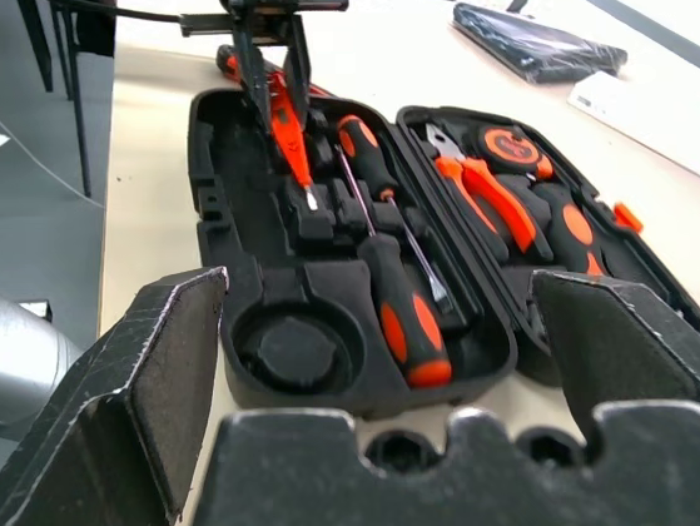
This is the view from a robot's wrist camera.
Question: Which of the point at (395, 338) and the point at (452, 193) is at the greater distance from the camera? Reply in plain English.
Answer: For the point at (395, 338) versus the point at (452, 193), the deeper object is the point at (452, 193).

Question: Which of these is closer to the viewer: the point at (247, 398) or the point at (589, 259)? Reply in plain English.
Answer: Of the two, the point at (247, 398) and the point at (589, 259), the one nearest the camera is the point at (247, 398).

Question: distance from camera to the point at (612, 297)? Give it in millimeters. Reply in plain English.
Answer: The distance between the lens and the point at (612, 297) is 74 mm.

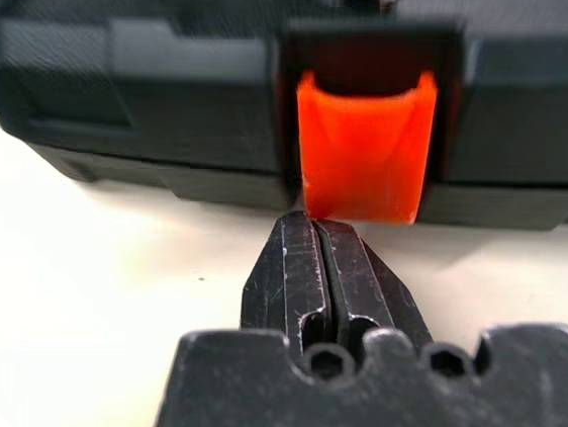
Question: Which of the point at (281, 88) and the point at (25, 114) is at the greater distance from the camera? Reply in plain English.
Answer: For the point at (281, 88) versus the point at (25, 114), the deeper object is the point at (25, 114).

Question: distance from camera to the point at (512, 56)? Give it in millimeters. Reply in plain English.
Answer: The distance between the lens and the point at (512, 56) is 70 mm.

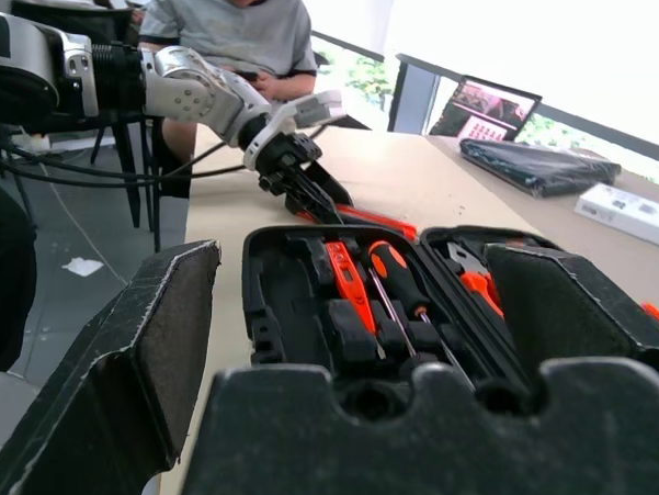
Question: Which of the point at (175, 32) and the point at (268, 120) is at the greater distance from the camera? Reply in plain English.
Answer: For the point at (175, 32) versus the point at (268, 120), the deeper object is the point at (175, 32).

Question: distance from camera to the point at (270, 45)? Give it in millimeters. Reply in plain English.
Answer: The distance between the lens and the point at (270, 45) is 1214 mm.

